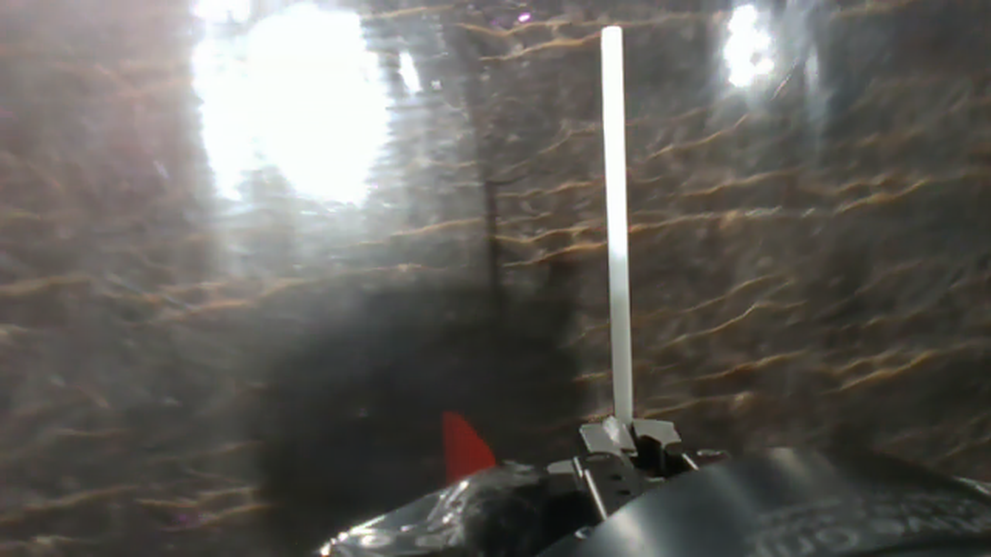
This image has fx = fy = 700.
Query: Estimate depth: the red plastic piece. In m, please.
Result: Relative to the camera, the red plastic piece sits at a depth of 0.528 m.
